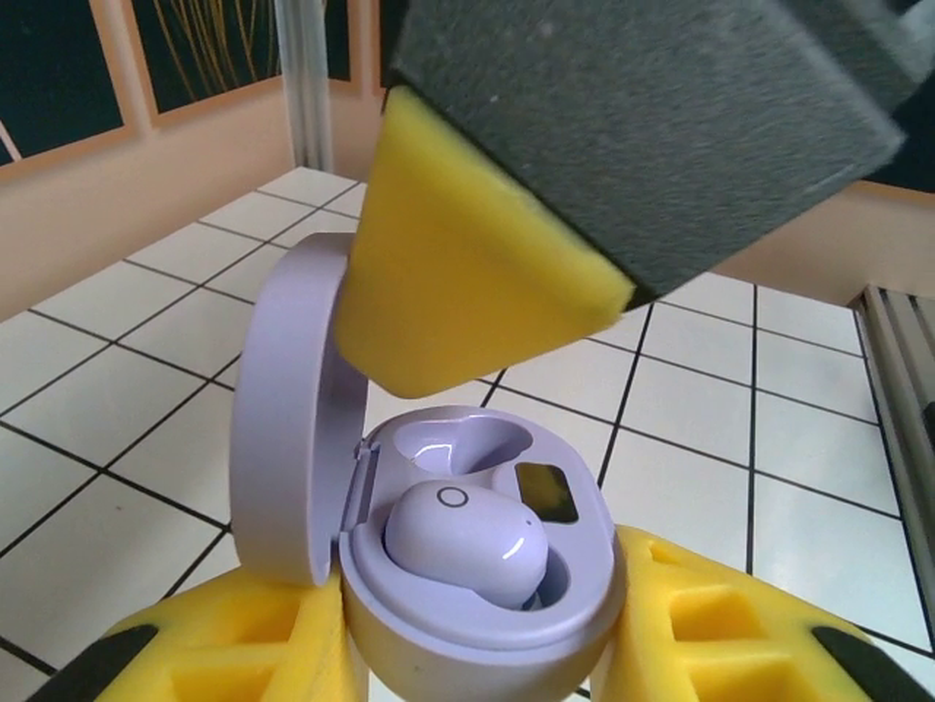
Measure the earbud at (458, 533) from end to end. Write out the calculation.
Physical size ≈ 1.9 cm
Opposite edges: (392, 509), (545, 566)
Size in the image = √((545 - 392)² + (566 - 509)²) = 163 px
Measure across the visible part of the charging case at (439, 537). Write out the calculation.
Physical size ≈ 5.6 cm
Opposite edges: (244, 350), (585, 677)
Size in the image = √((585 - 244)² + (677 - 350)²) = 472 px
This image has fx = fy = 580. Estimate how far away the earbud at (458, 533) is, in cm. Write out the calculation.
Distance from the camera = focal length × physical size / size in the image = 580 × 1.9 / 163 = 6.8 cm
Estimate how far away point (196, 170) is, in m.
0.649
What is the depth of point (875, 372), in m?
0.525
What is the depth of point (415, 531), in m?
0.067
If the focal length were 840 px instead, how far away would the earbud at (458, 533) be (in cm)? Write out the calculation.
Distance from the camera = focal length × physical size / size in the image = 840 × 1.9 / 163 = 9.8 cm
